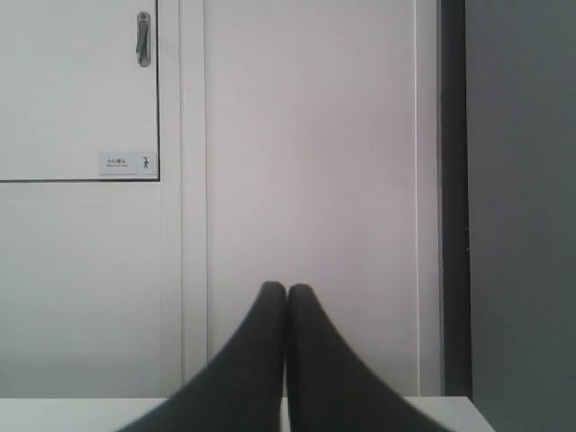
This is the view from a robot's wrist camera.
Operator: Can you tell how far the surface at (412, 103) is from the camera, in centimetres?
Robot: 103.8 centimetres
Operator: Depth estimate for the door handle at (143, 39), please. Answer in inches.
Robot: 40.8 inches
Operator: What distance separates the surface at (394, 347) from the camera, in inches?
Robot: 41.0 inches
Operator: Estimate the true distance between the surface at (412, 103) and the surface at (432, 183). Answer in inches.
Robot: 7.5 inches
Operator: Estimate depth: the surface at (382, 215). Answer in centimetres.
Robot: 104.0 centimetres
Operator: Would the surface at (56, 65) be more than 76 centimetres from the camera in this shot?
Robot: Yes
